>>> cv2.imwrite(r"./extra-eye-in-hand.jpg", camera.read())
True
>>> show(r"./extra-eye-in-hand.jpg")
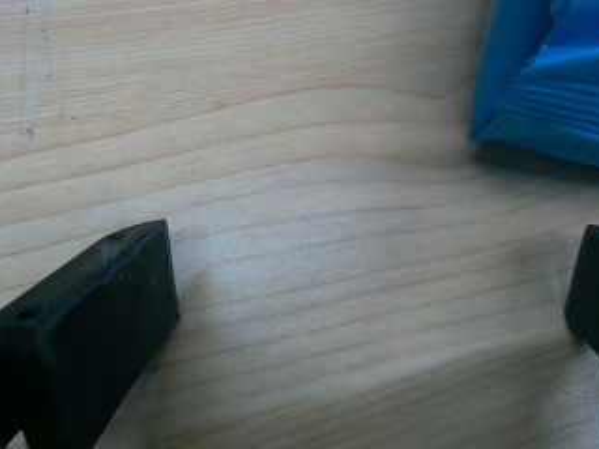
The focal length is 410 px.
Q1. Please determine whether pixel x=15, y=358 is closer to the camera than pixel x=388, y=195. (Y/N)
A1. Y.

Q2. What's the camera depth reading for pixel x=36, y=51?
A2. 5.5 inches.

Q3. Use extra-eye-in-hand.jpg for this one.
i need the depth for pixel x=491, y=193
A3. 4.2 inches.

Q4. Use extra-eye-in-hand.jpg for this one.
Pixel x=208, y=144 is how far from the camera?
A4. 4.7 inches.

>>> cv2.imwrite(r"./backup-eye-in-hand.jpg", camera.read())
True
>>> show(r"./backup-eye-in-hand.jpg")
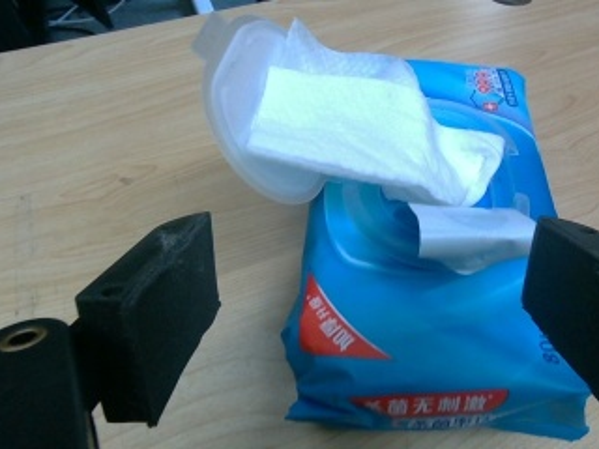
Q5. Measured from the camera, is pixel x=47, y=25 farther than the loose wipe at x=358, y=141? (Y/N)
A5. Y.

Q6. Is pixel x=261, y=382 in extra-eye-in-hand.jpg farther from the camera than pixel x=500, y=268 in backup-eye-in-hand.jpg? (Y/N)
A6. N.

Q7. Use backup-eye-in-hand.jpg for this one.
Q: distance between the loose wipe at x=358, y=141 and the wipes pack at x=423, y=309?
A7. 2.5 inches.

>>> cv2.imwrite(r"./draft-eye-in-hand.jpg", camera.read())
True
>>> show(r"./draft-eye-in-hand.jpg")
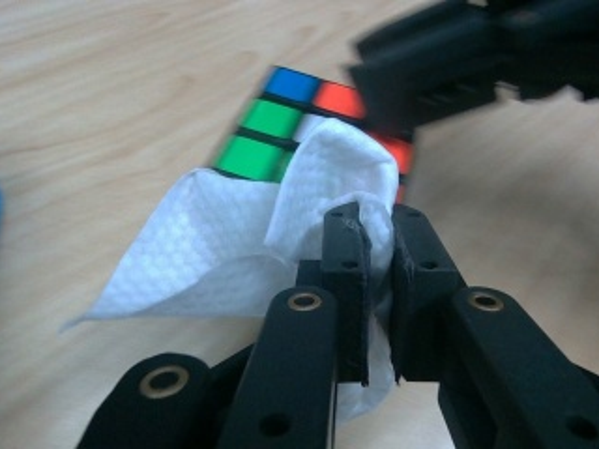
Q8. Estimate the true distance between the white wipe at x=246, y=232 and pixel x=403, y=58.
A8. 2.2 inches.

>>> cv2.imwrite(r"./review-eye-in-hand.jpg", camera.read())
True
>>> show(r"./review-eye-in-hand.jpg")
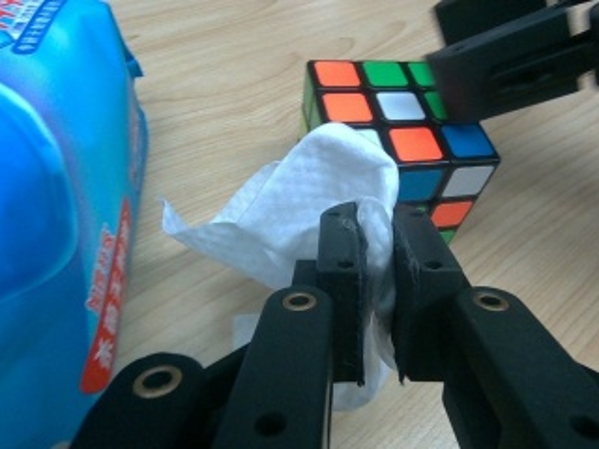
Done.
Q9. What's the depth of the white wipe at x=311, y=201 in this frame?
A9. 3.6 inches.

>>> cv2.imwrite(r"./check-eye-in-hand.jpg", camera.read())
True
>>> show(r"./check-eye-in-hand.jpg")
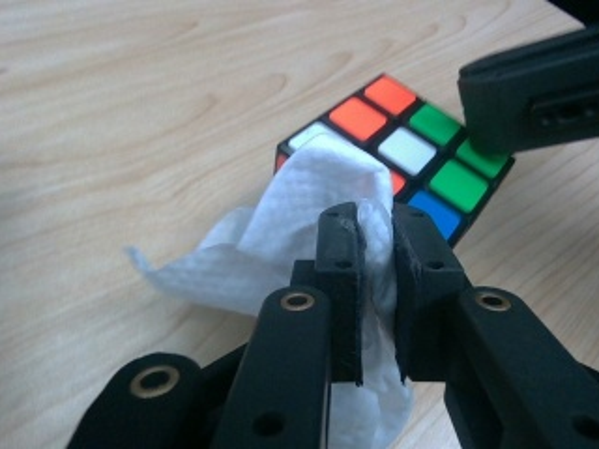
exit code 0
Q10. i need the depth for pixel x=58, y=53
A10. 8.3 inches.

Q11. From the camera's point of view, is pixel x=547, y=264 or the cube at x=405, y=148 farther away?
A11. Pixel x=547, y=264.

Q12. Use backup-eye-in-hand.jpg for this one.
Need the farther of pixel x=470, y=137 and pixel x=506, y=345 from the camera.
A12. Pixel x=470, y=137.

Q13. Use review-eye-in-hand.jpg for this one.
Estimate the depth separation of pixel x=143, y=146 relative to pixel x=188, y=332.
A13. 1.5 inches.

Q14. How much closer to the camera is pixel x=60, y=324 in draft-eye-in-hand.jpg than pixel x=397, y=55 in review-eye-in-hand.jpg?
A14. 4.4 inches.

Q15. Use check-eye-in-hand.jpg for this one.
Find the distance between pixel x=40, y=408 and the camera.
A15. 4.8 inches.

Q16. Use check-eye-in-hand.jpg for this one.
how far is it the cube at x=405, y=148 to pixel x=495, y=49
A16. 8.4 inches.

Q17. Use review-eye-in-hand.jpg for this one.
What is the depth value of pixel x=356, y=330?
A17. 2.9 inches.

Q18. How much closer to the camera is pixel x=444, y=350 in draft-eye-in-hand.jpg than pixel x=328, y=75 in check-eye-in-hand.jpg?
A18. 6.4 inches.

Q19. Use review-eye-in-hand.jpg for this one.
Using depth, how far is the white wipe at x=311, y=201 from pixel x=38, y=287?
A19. 2.5 inches.

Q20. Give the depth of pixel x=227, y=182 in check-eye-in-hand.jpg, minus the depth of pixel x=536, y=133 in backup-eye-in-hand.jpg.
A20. -4.3 inches.

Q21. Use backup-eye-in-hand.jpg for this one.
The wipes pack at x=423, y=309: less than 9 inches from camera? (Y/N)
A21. Y.

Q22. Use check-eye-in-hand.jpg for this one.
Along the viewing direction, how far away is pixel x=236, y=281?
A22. 4.3 inches.

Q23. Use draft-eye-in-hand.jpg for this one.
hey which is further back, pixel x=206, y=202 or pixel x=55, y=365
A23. Pixel x=55, y=365.

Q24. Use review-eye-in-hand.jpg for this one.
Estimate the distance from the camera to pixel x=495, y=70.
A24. 4.5 inches.

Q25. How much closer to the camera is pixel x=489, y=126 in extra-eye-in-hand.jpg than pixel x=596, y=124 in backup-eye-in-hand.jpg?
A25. 8.1 inches.

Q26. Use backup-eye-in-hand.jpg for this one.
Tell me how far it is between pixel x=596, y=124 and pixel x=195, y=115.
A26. 12.1 inches.

